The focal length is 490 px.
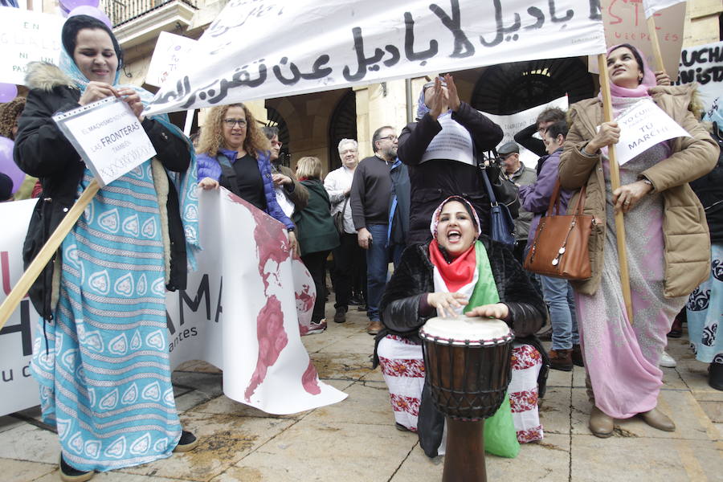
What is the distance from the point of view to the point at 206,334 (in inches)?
129

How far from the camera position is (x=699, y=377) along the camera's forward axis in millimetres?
3439

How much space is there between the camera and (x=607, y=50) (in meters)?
2.94

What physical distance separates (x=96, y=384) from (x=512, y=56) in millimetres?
2355

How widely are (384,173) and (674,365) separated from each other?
10.2ft

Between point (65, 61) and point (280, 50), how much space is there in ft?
3.24

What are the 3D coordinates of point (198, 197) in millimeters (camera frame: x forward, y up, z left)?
(2984, 265, 990)

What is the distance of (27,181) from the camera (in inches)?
150

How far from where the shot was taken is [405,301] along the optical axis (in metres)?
2.41

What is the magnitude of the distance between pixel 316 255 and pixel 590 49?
375cm

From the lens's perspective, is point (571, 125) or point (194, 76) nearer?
point (194, 76)

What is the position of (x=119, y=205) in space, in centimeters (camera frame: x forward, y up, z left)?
(229, 17, 113)

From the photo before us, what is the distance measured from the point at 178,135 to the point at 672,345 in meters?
4.47

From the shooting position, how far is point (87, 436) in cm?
223

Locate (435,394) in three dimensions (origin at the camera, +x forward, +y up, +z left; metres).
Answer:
(1.93, -0.60, -0.29)

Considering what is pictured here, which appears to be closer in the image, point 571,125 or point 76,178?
point 76,178

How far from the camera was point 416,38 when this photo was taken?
2.22m

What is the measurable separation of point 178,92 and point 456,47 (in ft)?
4.14

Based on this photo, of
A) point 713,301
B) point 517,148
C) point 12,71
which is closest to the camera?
point 713,301

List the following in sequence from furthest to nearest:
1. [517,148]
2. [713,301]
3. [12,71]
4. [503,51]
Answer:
[517,148] > [12,71] > [713,301] > [503,51]

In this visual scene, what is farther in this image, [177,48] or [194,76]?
[177,48]

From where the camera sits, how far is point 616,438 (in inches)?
95.8

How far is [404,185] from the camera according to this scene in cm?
441
